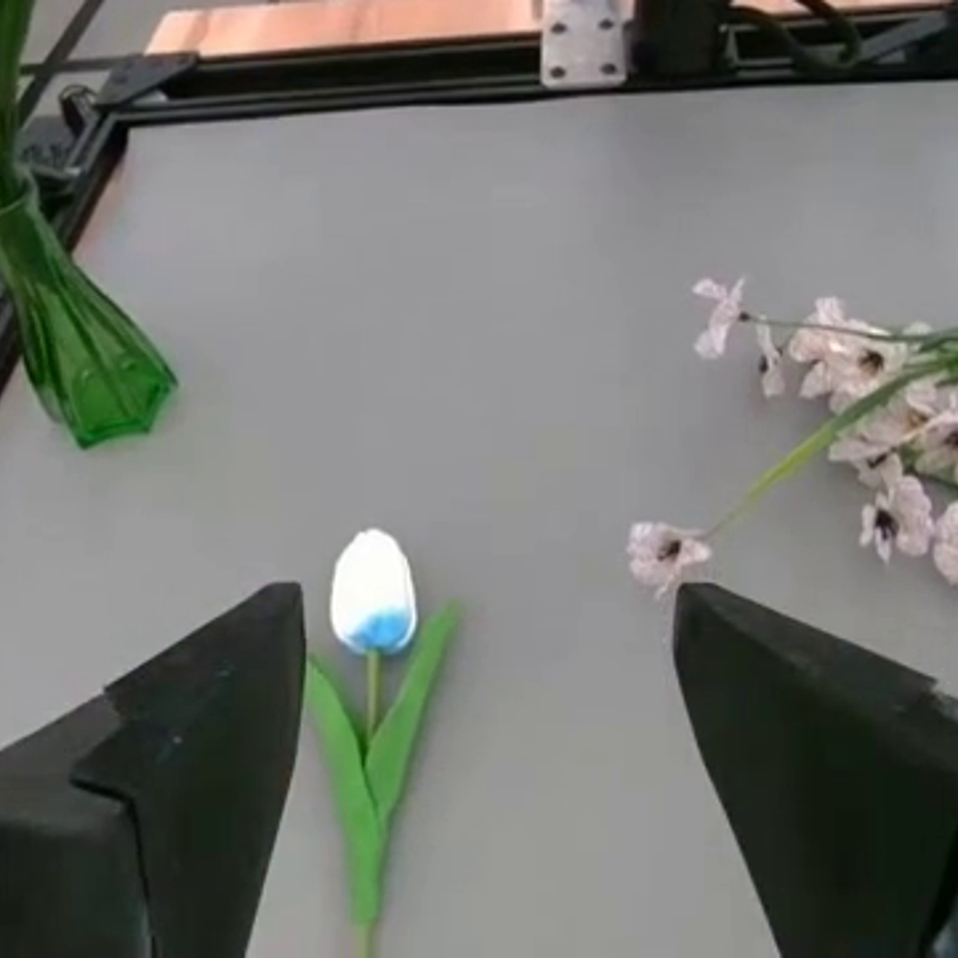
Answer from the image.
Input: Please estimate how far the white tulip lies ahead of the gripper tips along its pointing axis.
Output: roughly 19.5 centimeters
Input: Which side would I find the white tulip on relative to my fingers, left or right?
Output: left
